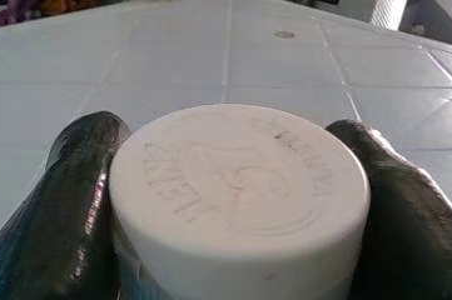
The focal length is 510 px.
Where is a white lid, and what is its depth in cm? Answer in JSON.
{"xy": [241, 201], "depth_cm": 6.7}
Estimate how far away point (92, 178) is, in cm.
7.2
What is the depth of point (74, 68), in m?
0.466
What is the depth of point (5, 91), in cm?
41.3
